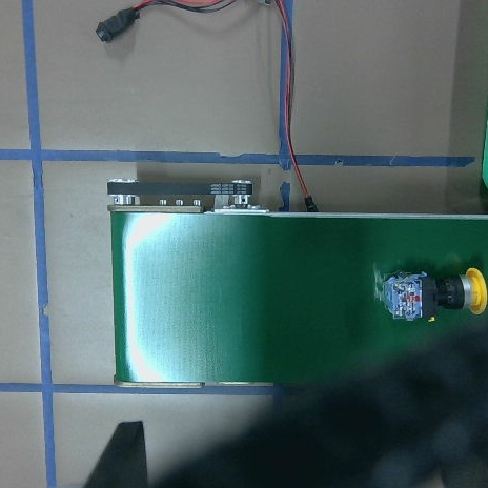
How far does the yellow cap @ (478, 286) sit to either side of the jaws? 177 mm to the right
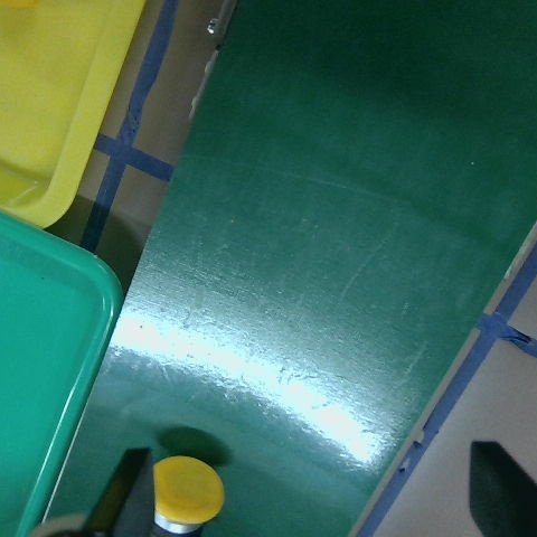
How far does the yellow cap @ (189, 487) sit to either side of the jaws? 50 mm to the left
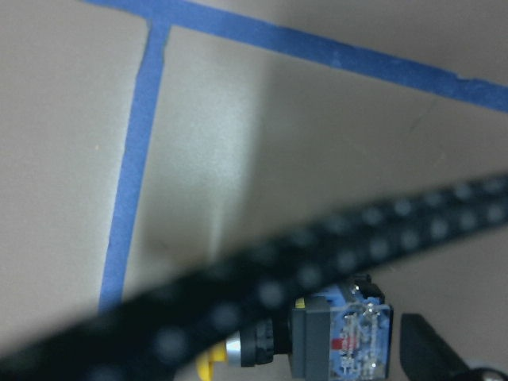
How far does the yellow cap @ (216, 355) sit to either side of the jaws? 29 mm to the left
